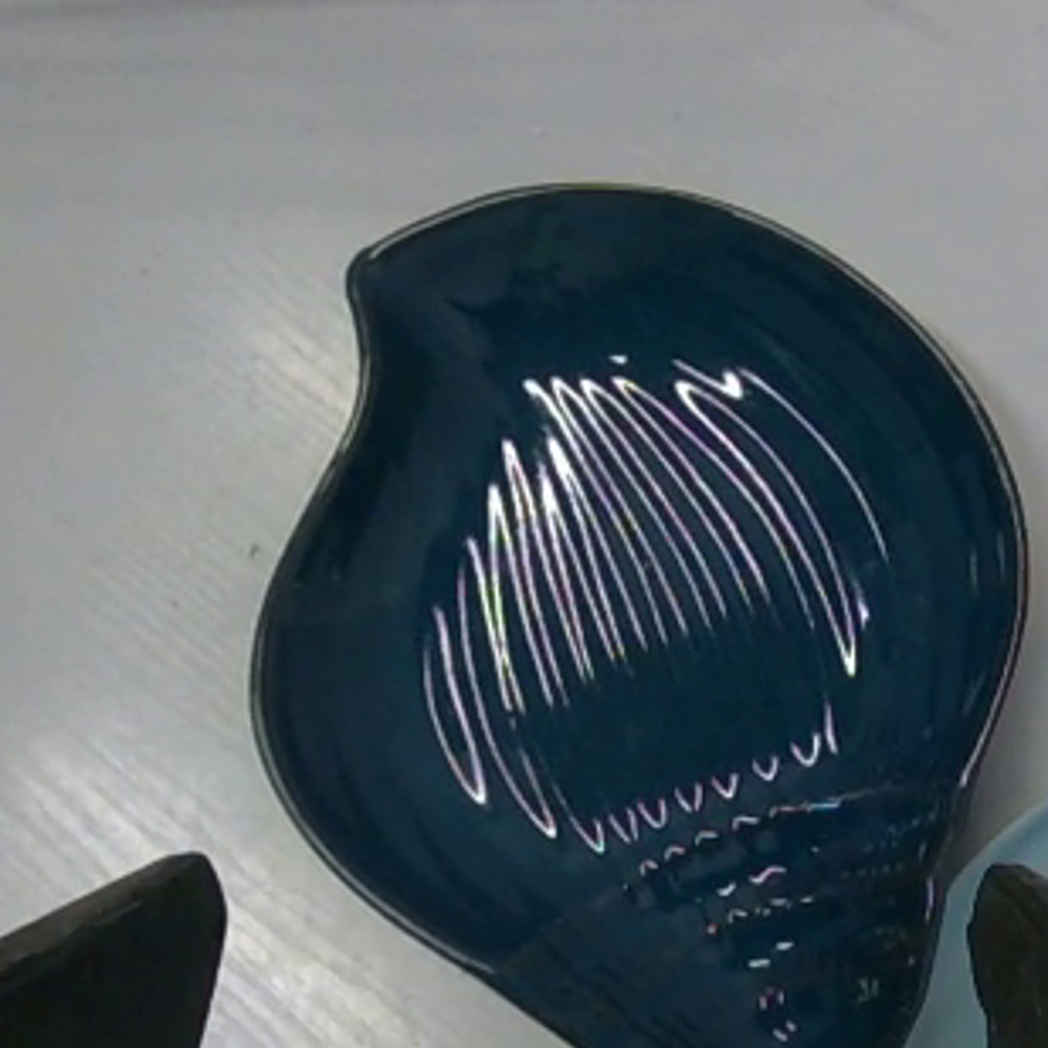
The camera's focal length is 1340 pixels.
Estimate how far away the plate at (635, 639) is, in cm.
27.4
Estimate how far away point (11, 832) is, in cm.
31.0
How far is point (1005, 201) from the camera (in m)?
0.301
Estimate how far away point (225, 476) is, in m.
0.315
